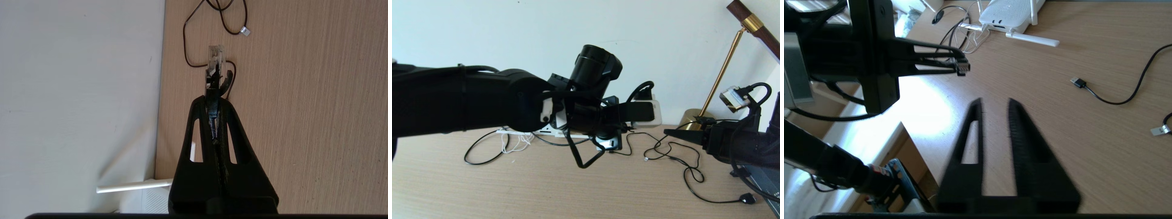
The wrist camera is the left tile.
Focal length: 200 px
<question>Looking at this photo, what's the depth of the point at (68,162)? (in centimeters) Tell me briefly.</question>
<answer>Seen from the camera, the point at (68,162) lies at a depth of 35.7 centimeters.</answer>
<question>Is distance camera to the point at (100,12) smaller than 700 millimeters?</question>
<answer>Yes</answer>
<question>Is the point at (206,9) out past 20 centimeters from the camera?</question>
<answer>Yes</answer>
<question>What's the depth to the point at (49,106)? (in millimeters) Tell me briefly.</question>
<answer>Along the camera's viewing axis, the point at (49,106) is 328 millimeters out.</answer>
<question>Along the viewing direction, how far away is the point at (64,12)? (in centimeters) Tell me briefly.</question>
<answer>The point at (64,12) sits 32.9 centimeters from the camera.</answer>
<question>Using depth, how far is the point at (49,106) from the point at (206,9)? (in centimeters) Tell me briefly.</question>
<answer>Between the point at (49,106) and the point at (206,9), the distance is 38.6 centimeters.</answer>
